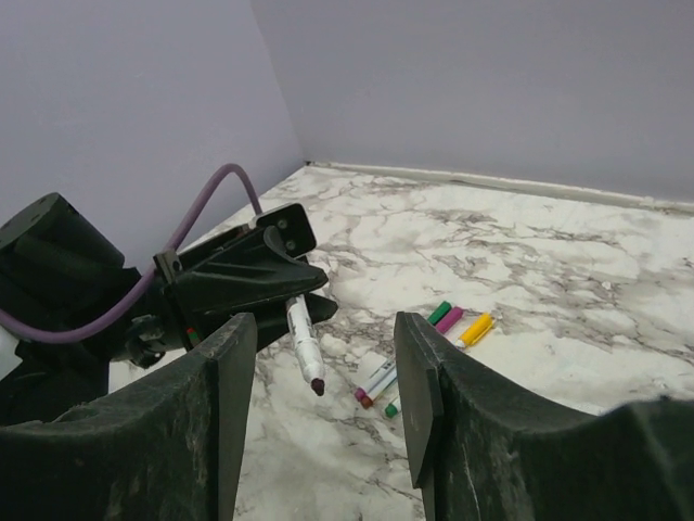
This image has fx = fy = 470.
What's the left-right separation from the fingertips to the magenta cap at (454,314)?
About 4.5 inches right, I think.
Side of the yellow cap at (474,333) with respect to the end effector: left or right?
Easy: right.
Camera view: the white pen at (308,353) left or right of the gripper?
Easy: left.
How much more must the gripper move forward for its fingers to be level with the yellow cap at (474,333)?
6.0 inches or so.
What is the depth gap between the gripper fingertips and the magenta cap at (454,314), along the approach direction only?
7.1 inches in the pointing direction.
